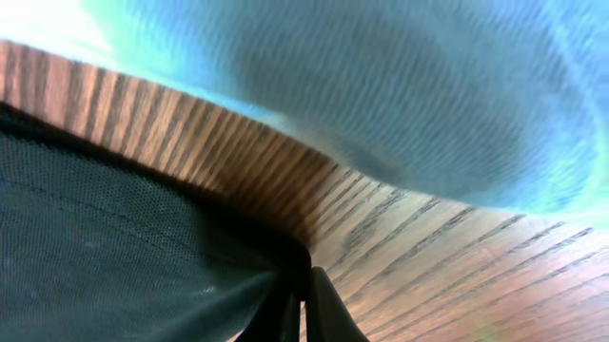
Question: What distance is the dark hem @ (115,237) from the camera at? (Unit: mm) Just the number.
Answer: 98

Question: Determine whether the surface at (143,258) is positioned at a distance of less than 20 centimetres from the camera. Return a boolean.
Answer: True

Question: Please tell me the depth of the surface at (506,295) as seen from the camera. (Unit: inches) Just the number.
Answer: 4.2

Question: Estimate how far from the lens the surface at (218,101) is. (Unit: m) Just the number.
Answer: 0.069

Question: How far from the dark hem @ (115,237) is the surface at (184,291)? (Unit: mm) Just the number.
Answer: 31

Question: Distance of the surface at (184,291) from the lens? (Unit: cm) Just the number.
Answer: 11.0

